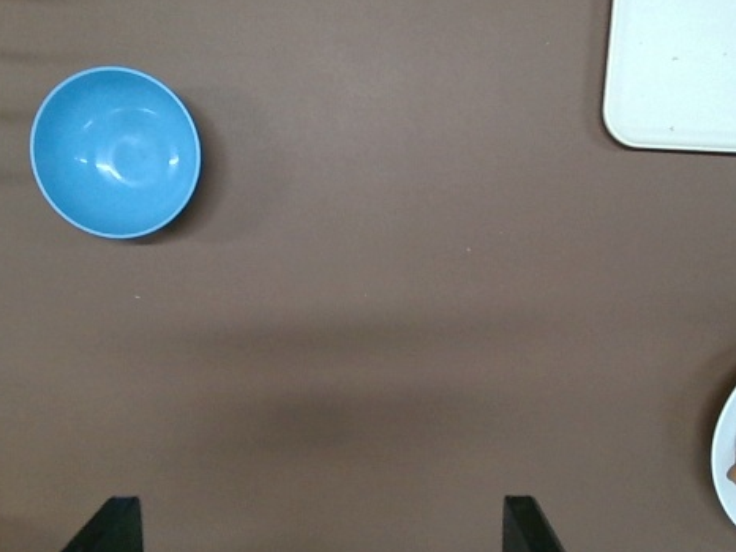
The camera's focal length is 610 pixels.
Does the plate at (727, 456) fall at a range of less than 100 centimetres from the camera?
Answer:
Yes
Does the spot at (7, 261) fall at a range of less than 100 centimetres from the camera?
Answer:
Yes
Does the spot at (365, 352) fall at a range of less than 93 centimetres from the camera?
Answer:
Yes
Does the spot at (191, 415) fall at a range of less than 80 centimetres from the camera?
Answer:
Yes
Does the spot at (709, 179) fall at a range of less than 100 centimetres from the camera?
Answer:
Yes
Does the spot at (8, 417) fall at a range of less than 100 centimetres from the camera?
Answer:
Yes
